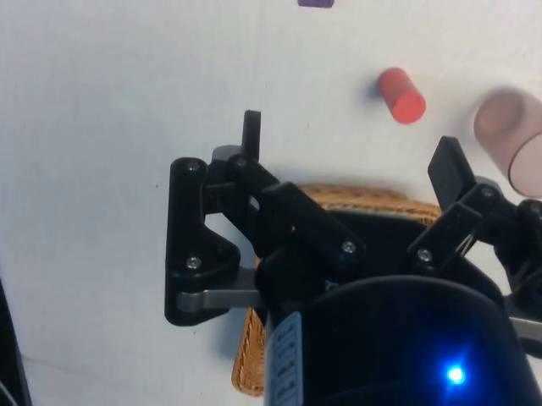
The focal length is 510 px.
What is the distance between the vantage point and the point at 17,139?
19.59 inches

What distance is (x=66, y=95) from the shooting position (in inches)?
18.73

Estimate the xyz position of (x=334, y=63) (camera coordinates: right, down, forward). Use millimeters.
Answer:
(56, -136, 473)

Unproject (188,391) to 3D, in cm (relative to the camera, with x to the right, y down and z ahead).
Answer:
(-11.9, 25.4, 73.3)

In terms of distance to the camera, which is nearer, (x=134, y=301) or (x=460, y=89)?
(x=460, y=89)

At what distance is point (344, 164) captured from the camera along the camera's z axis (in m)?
0.535

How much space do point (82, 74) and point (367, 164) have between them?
0.945 ft

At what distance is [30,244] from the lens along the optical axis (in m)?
0.569

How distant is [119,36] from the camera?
17.67 inches

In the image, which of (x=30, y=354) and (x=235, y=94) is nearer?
(x=235, y=94)

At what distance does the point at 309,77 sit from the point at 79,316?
0.404 metres

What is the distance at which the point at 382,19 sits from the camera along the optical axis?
0.453 meters

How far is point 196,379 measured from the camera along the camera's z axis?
2.359 ft

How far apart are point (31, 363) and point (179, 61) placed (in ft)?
1.504

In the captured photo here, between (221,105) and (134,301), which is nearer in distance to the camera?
(221,105)

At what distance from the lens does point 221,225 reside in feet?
1.865

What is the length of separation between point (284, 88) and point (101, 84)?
6.57 inches

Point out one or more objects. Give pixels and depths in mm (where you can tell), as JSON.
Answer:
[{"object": "purple block", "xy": [315, 2]}, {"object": "upright red cylinder", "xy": [400, 95], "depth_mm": 434}, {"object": "translucent pink cup", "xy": [508, 127], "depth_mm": 471}]
